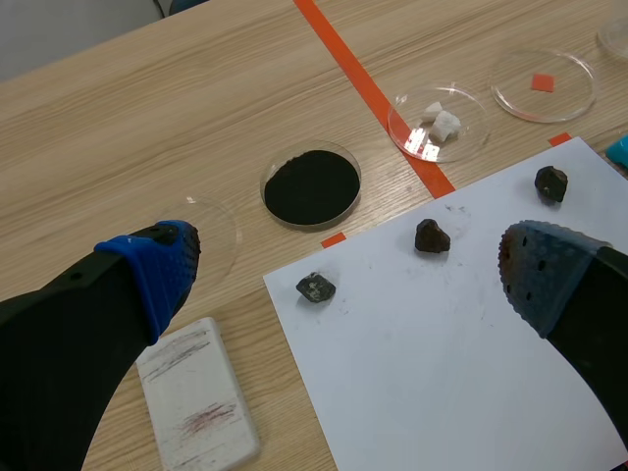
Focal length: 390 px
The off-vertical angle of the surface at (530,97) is 90°.
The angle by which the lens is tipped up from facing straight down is 29°.
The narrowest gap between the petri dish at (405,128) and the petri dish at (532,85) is 16mm.
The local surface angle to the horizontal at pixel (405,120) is 1°.
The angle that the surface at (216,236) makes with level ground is 0°.
